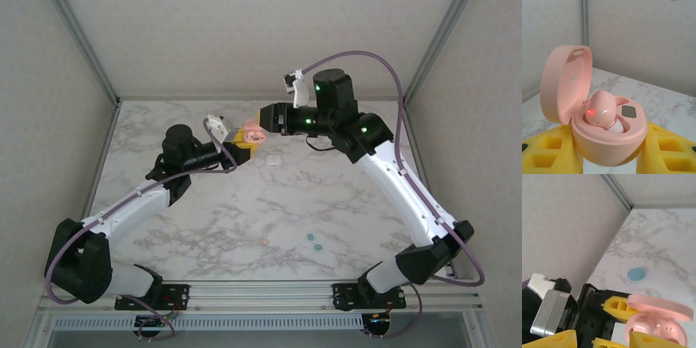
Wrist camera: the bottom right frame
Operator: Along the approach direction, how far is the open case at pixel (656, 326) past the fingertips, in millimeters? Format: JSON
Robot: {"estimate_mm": 52}
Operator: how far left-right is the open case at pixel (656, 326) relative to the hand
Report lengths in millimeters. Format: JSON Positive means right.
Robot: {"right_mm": 52}
